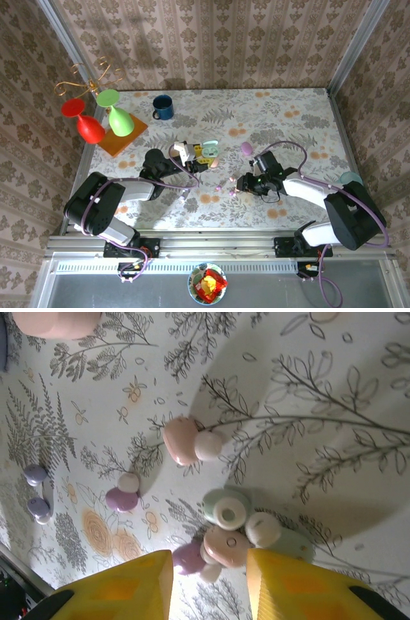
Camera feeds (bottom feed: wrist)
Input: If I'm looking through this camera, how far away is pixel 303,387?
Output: 3.3 in
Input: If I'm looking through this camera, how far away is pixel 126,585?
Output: 2.8 in
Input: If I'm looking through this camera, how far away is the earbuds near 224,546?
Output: 4.2 in
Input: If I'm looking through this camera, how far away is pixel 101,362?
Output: 5.7 in
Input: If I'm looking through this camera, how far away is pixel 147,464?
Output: 5.6 in
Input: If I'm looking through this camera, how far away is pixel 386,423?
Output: 2.9 in
